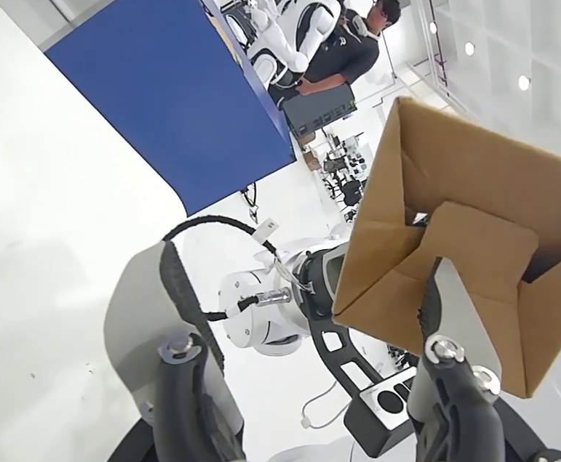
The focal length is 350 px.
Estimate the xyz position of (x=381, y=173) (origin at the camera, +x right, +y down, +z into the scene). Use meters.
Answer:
(0.035, -0.020, 0.119)

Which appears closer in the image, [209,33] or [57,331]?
[57,331]

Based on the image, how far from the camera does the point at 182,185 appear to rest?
1.280 metres

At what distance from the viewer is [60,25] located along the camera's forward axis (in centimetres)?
190.8

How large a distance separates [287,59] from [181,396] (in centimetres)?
234.5

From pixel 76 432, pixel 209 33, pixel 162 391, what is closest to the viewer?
pixel 162 391

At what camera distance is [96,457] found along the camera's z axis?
1.004ft

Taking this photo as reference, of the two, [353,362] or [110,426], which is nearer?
[353,362]

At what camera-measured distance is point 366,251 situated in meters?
0.129

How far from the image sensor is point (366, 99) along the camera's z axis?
614.0 cm

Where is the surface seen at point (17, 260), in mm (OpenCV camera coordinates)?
(-235, 27, 342)

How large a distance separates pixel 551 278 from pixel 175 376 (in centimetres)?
12.7

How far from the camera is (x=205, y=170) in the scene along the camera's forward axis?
49.07 inches

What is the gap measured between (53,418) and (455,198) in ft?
1.143

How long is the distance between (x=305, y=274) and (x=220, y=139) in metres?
0.978

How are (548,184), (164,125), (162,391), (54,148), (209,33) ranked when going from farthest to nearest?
(164,125)
(209,33)
(54,148)
(548,184)
(162,391)

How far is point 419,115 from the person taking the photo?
108mm

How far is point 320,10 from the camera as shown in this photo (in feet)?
6.808

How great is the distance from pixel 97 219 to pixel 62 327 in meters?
0.152

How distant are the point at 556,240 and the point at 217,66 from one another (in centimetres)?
106.1

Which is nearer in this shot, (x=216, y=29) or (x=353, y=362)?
(x=353, y=362)

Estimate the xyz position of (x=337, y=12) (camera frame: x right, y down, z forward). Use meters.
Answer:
(0.331, -1.279, 2.110)

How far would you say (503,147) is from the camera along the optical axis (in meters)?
0.101
